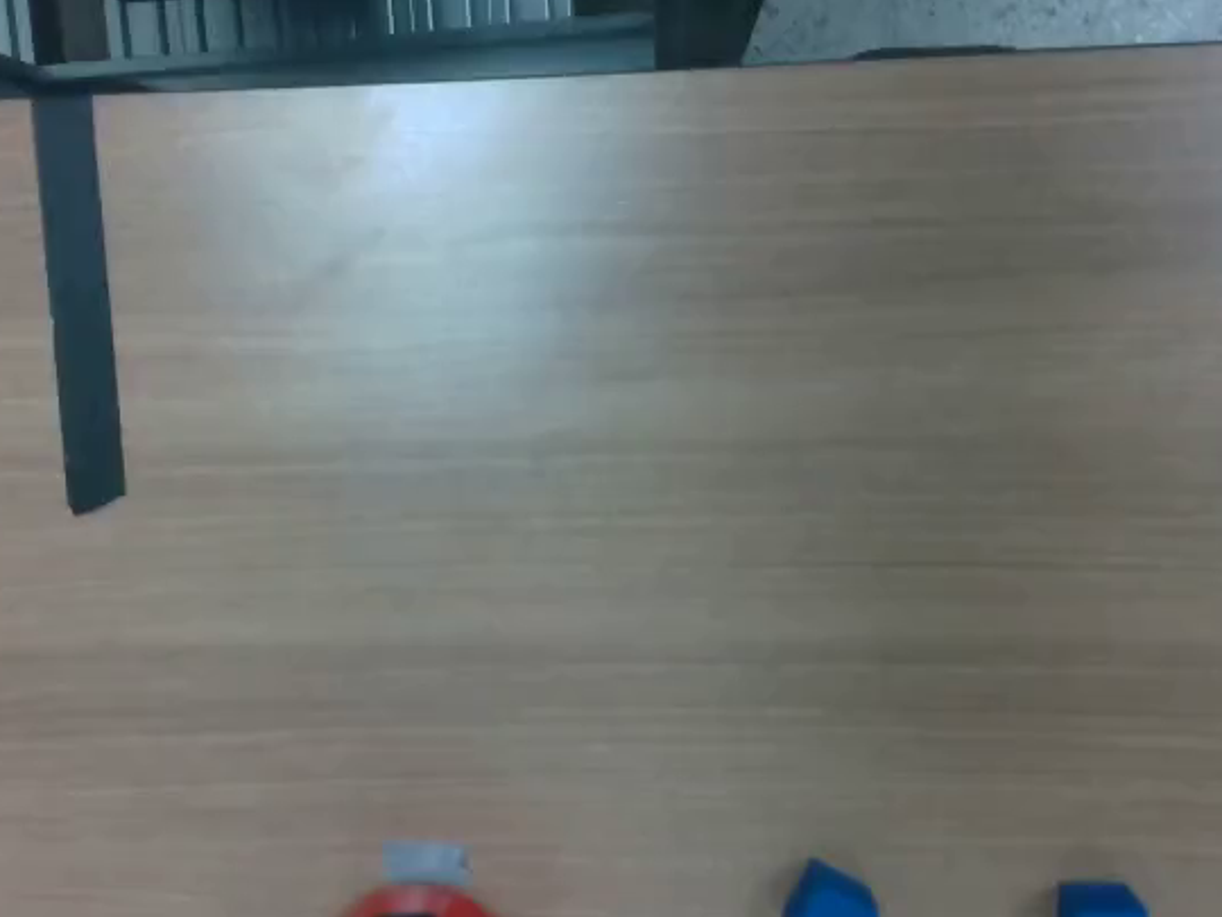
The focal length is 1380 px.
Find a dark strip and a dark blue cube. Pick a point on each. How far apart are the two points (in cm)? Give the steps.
Dark strip: pixel (71, 191), depth ≈ 52.3 cm
Dark blue cube: pixel (829, 915), depth ≈ 50.7 cm
Offset across the image ≈ 38.8 cm
Depth offset = 52.3 − 50.7 = 1.6 cm
Straight-line distance = √(offset across the image² + depth offset²) = √(38.8² + 1.6²) = 38.8 cm
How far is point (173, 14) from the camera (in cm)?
110.1
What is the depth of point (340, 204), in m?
0.515
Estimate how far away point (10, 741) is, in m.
0.554
